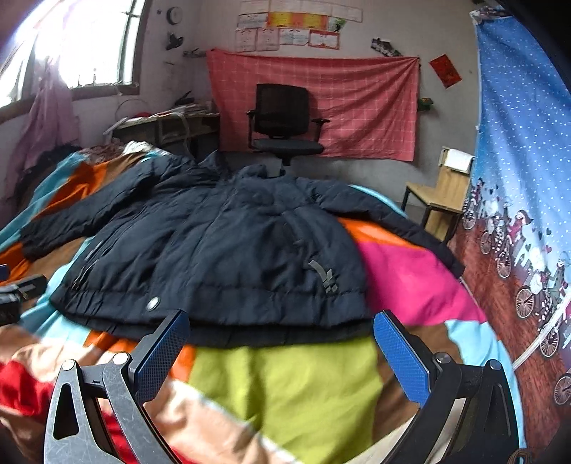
[INFO] the surface at 332,346 distance from lens: 23.0 cm
[INFO] lens-to-surface at 245,246 distance: 28.0 cm
[INFO] farther from viewpoint the surface at 358,78 vs the surface at 425,147: the surface at 425,147
[INFO] the surface at 263,415 camera depth: 17.4 cm
[INFO] which nearer the surface at 271,161 or the surface at 453,312: the surface at 453,312
[INFO] distance between the surface at 332,346 and the surface at 425,147: 224.4 cm
[INFO] the surface at 453,312 to the surface at 358,78 straight line: 198.5 cm
